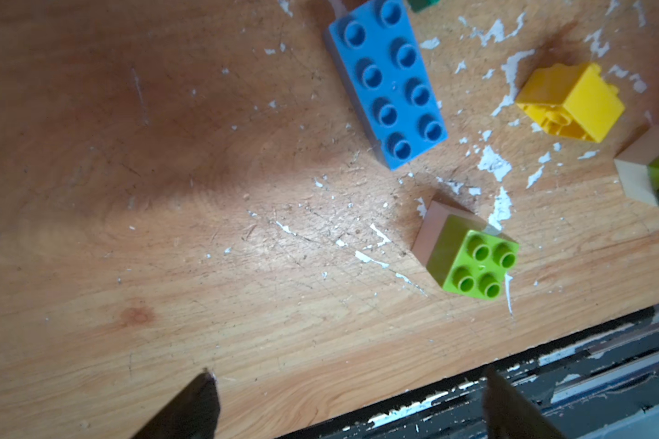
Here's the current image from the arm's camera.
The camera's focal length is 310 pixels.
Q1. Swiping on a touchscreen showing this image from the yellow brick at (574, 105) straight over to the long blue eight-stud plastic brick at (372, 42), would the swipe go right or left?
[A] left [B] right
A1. [A]

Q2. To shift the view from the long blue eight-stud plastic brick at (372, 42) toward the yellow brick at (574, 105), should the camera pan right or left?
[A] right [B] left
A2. [A]

